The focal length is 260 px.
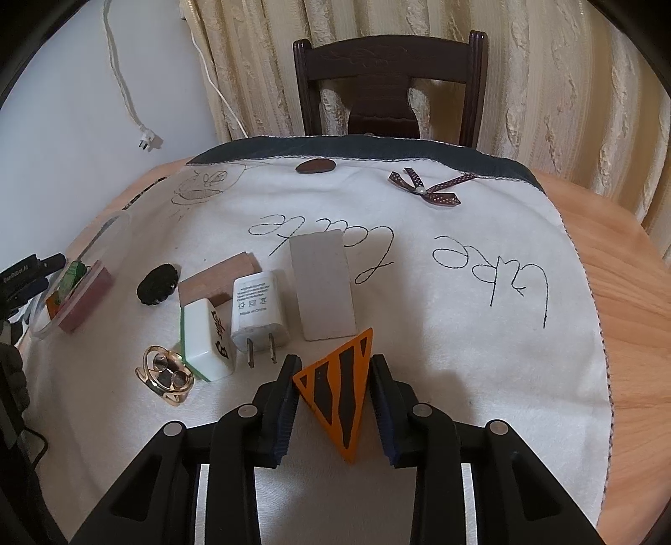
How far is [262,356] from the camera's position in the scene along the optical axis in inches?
5.38

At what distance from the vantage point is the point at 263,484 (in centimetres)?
9.2

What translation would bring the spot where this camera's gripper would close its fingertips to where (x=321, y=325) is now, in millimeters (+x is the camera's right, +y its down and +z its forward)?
(-9, -20, 10)

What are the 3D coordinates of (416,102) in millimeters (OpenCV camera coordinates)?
(151, -367, 375)

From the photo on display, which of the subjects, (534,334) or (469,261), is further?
(469,261)

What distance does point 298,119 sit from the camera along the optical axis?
528 millimetres

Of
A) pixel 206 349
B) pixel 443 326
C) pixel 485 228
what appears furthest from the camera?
pixel 485 228

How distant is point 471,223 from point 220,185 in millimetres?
303

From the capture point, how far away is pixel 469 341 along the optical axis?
12.6 cm

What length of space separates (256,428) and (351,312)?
0.268ft

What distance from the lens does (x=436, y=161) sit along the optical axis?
0.263m

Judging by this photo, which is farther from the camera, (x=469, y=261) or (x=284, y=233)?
(x=284, y=233)

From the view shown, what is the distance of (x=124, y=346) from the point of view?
0.150m

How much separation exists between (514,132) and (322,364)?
52.1cm

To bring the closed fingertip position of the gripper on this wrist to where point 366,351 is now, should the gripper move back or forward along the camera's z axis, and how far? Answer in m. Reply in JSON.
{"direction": "back", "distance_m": 0.025}

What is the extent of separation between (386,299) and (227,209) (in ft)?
0.665

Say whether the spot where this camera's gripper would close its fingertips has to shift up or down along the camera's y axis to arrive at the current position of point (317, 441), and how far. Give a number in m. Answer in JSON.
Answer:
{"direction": "down", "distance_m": 0.030}

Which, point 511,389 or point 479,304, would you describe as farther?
point 479,304

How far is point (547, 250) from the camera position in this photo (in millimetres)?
162

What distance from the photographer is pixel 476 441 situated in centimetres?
6.3

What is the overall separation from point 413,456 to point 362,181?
0.245m

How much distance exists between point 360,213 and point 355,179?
6.4cm

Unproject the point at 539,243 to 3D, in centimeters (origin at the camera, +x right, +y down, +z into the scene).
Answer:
(17.2, -4.4, 16.8)

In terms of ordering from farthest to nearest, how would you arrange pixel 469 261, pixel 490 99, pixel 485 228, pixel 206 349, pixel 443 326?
pixel 490 99 → pixel 485 228 → pixel 469 261 → pixel 443 326 → pixel 206 349

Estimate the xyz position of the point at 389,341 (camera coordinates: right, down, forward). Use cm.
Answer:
(2.8, 2.5, 13.4)

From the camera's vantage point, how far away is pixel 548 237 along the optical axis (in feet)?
0.560

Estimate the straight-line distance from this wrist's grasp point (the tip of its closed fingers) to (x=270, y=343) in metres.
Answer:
0.038
